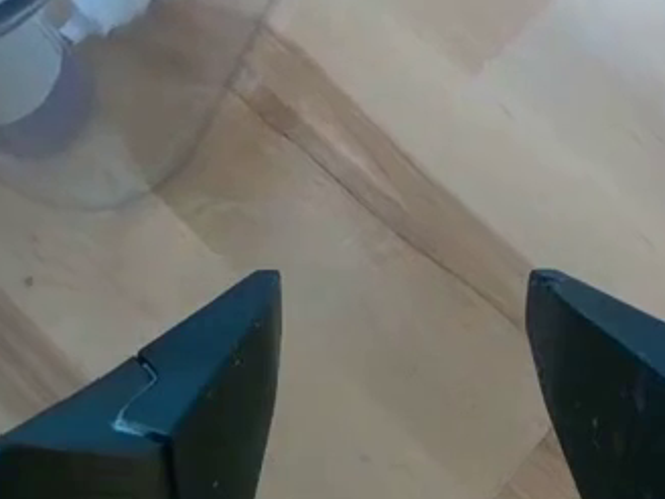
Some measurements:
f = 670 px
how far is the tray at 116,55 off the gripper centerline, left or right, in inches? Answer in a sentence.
The side offset from the fingertips to the tray at 116,55 works out to 3.2 in to the left.
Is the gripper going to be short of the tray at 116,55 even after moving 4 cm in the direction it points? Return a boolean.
True
